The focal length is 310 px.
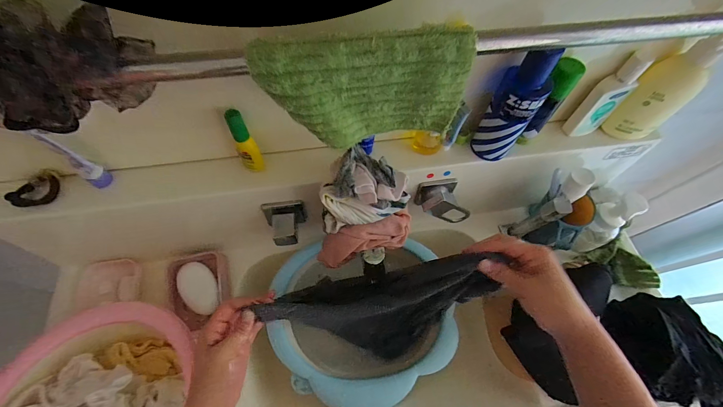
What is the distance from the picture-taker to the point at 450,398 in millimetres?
506

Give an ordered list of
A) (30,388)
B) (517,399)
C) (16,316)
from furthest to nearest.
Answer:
(16,316) → (517,399) → (30,388)

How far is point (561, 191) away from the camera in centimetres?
47.6

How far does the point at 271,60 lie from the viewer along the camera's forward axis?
0.227m

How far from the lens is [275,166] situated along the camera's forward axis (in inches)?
22.85

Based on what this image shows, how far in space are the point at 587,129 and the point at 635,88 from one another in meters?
0.074

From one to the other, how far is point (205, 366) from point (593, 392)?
0.379 meters

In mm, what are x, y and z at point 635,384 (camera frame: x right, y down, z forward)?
(239, 158, 269)

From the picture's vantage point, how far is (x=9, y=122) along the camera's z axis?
211mm

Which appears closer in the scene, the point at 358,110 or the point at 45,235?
the point at 358,110

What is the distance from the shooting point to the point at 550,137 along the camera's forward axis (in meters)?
0.500

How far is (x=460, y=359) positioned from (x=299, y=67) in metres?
0.563

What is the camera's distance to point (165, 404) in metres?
0.372

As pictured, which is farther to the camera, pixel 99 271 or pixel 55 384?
pixel 99 271

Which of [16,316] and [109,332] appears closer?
[109,332]

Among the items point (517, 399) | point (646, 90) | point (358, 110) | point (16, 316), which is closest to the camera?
point (358, 110)

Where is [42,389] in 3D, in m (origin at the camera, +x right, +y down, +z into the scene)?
(-0.389, 0.227, 0.378)

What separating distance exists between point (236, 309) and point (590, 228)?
1.834ft

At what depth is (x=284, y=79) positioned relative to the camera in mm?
237

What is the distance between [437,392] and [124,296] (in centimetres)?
54.1

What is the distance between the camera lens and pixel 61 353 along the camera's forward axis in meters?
0.394

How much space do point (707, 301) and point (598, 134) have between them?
47.45 inches

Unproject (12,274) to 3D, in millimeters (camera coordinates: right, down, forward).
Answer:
(-841, 172, 746)
